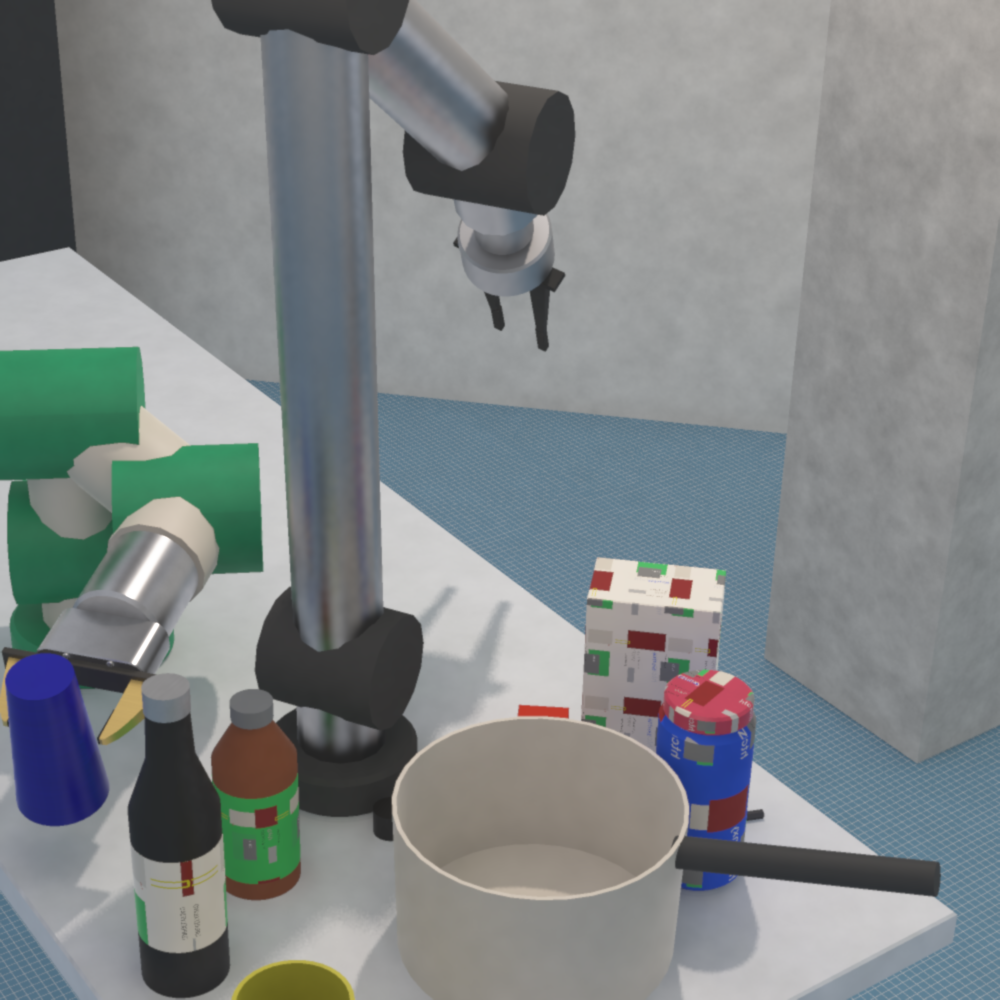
What's the z-distance of the pot at (567,840) from the camera in m? Format: JSON
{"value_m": 1.47}
What depth does the camera see pixel (685,740) at in m? Format: JSON
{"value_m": 1.37}
Find the depth of pixel (395,819). (Unit: m) Format: JSON
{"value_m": 1.32}
Find the distance between the cup at (52,743) and the camera. (Unit: m) Format: JSON
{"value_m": 1.34}
